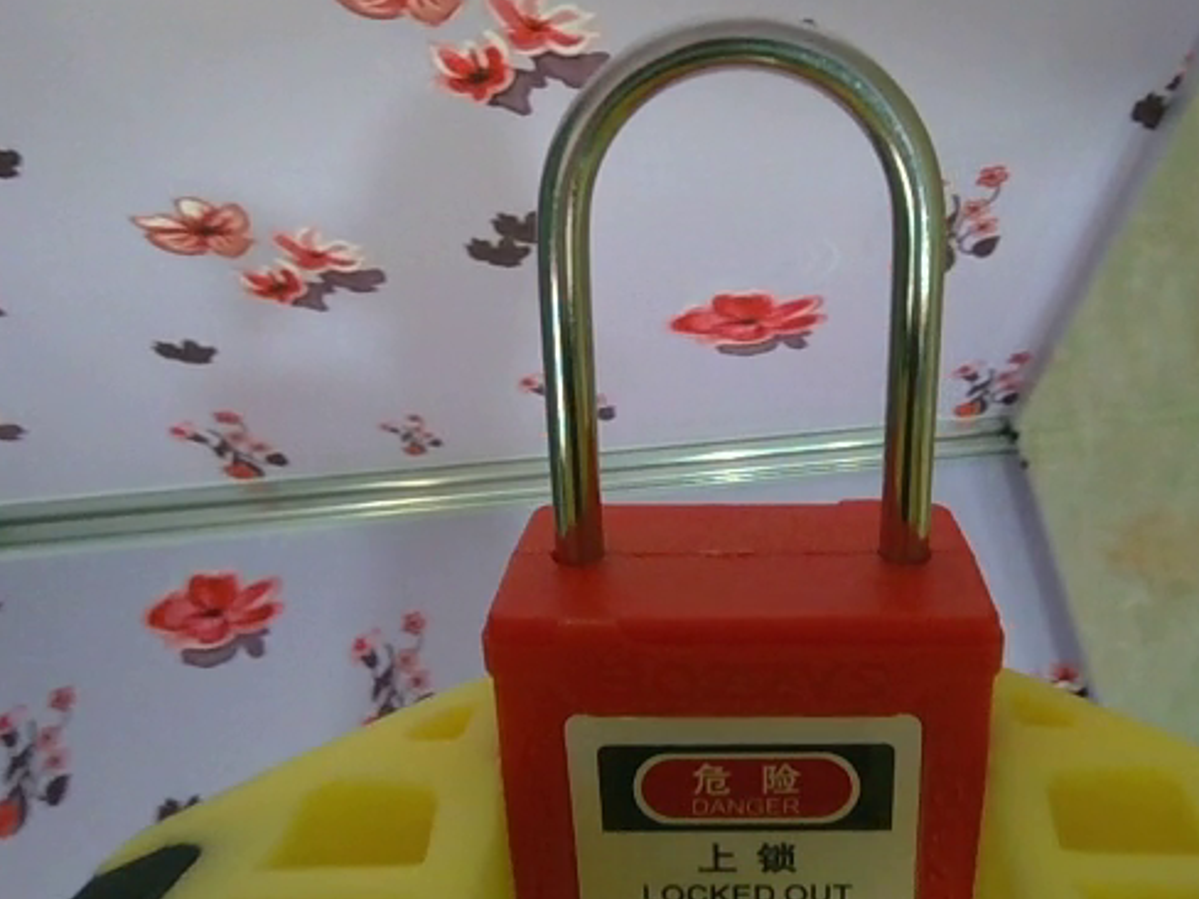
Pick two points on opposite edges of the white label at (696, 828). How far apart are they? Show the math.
Actual size ≈ 2.6 cm
Endpoints: (576, 828), (917, 828)
Size in pixels = 917 - 576 = 341 px
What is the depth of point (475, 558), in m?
0.870
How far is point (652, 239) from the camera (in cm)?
65.1
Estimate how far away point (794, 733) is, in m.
0.072
